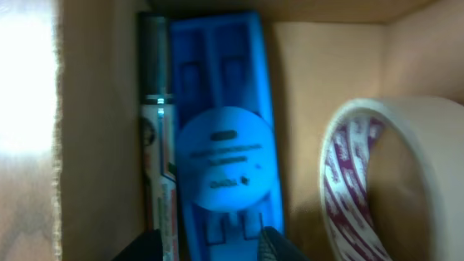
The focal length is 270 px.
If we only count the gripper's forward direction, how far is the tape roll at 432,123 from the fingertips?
0.011 metres
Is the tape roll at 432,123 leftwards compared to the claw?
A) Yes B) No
B) No
